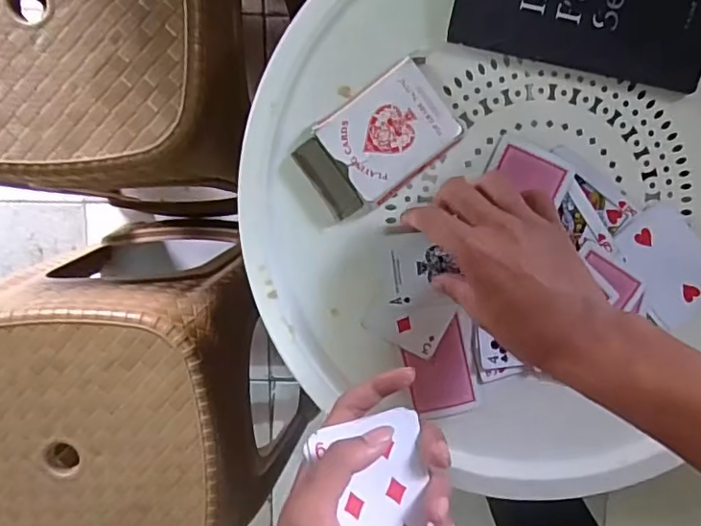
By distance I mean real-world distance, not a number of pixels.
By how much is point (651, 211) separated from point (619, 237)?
0.032m

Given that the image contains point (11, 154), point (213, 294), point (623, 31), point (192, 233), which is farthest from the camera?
point (192, 233)

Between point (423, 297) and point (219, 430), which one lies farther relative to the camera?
point (219, 430)

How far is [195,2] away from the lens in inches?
18.62

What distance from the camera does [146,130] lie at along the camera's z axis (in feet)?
1.585

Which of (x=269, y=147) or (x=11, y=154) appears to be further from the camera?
(x=11, y=154)

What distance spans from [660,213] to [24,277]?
0.658 metres

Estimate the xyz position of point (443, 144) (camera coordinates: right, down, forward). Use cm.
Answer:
(6.9, -8.7, 40.9)

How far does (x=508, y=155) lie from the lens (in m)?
0.421

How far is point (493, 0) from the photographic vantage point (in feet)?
1.289

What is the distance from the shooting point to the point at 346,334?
0.448m

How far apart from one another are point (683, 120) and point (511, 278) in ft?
0.690

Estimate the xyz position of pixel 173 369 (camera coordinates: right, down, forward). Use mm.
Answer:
(-155, 93, 507)

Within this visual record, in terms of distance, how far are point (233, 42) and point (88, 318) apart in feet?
0.920

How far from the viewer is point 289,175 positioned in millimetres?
430

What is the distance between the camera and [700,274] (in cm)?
42.0

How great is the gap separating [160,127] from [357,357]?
0.252 meters

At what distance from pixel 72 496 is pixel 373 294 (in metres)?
0.335

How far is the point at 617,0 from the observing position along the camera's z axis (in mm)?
386

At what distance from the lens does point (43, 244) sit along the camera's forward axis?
3.226 feet

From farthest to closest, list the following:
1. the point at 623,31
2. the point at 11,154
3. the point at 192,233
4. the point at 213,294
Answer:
the point at 192,233 > the point at 213,294 > the point at 11,154 > the point at 623,31

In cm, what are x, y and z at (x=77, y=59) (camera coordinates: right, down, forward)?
(-22.3, -16.7, 47.9)

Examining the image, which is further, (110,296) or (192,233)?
(192,233)
